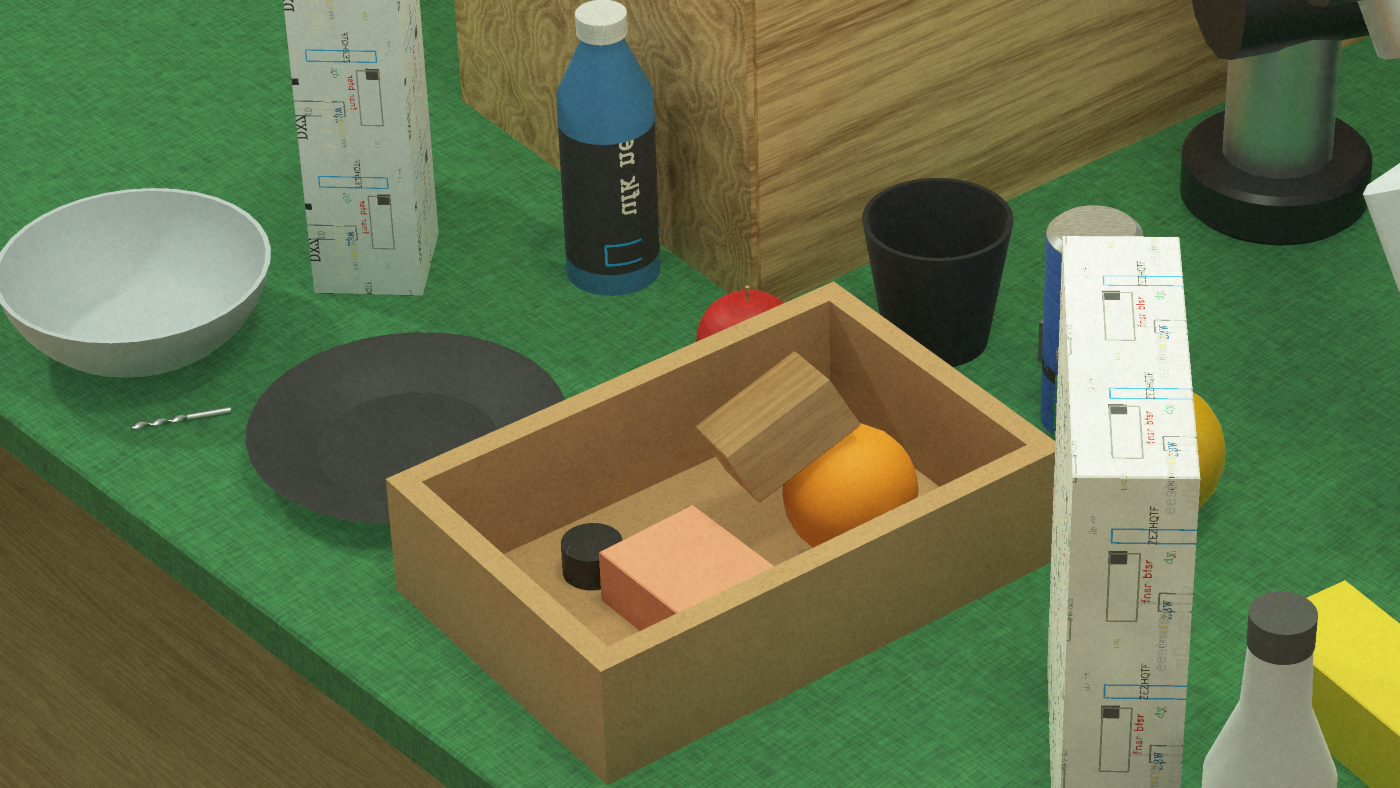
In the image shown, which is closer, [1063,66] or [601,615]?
[601,615]

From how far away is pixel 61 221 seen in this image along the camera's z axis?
224.0 cm

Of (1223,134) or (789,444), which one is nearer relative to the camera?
(789,444)

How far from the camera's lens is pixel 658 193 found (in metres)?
2.27

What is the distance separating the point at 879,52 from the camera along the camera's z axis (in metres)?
2.18

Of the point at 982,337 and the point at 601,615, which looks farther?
the point at 982,337

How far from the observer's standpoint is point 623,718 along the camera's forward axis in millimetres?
1873

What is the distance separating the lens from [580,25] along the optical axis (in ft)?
7.08

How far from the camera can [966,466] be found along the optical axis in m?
2.05

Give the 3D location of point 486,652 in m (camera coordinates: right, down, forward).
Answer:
(-0.112, 0.135, 1.954)

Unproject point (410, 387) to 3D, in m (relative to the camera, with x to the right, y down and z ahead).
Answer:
(-0.168, -0.004, 2.164)

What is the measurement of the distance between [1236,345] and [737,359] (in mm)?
312

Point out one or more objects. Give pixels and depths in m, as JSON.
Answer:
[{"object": "cup", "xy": [939, 261], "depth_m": 2.115}]

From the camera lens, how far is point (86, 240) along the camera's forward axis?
2251 millimetres

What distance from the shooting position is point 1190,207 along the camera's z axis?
2.29 meters

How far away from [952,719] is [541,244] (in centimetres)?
50.5

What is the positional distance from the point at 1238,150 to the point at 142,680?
1080mm

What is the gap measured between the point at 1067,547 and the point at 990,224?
0.51 metres
